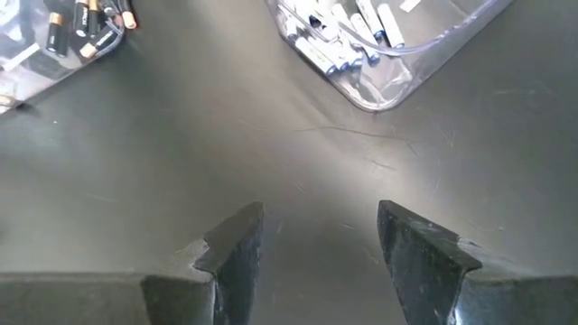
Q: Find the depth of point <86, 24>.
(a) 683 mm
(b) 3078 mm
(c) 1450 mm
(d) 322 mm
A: d
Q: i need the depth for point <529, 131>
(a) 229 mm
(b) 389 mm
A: a
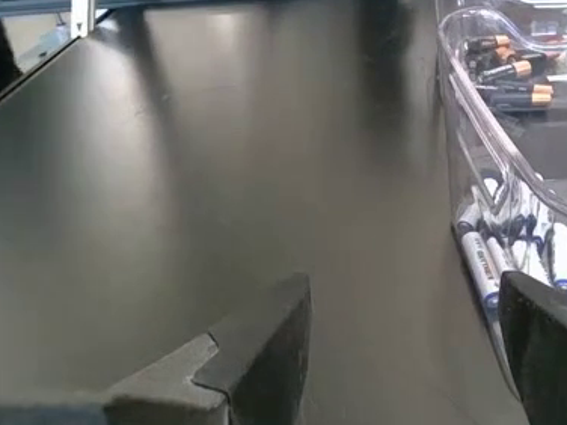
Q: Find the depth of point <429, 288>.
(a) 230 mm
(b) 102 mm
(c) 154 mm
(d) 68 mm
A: a
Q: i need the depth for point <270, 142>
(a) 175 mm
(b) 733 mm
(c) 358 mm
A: c
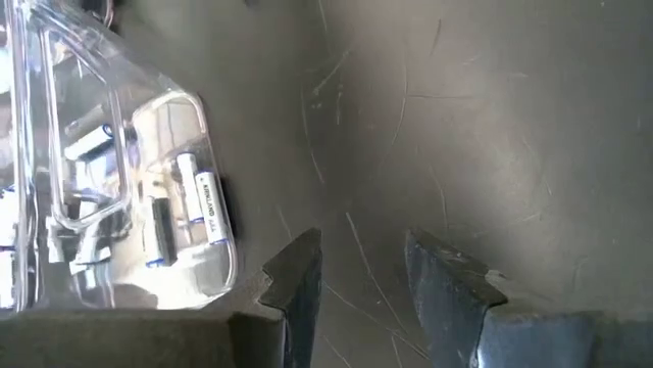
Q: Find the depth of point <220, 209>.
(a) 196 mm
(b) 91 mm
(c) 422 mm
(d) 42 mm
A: a
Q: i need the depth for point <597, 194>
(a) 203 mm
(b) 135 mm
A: b
